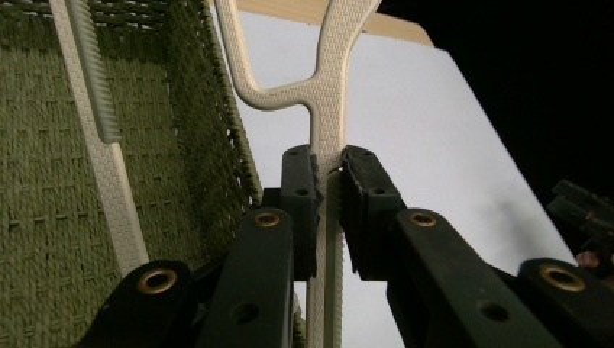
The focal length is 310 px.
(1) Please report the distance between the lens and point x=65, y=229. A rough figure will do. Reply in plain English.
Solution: Measured from the camera, point x=65, y=229 is 9 inches away.
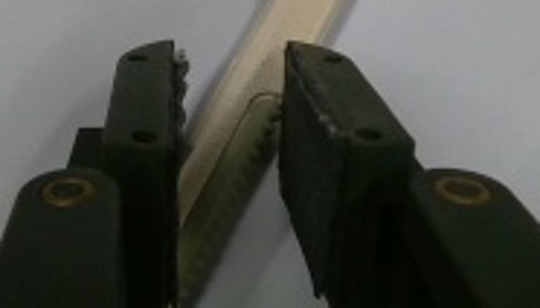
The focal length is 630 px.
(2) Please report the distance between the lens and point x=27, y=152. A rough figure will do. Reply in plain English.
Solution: Measured from the camera, point x=27, y=152 is 4 inches away.
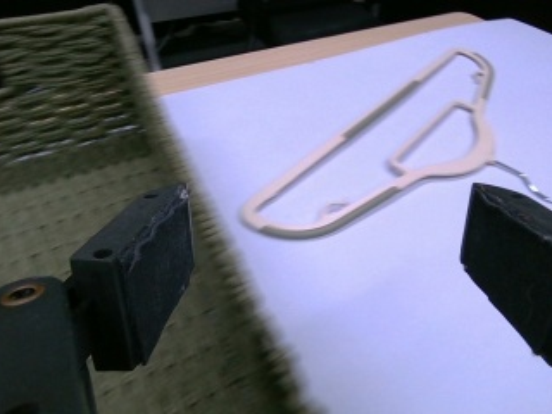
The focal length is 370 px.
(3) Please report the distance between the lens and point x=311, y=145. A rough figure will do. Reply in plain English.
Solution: Measured from the camera, point x=311, y=145 is 14 inches away.
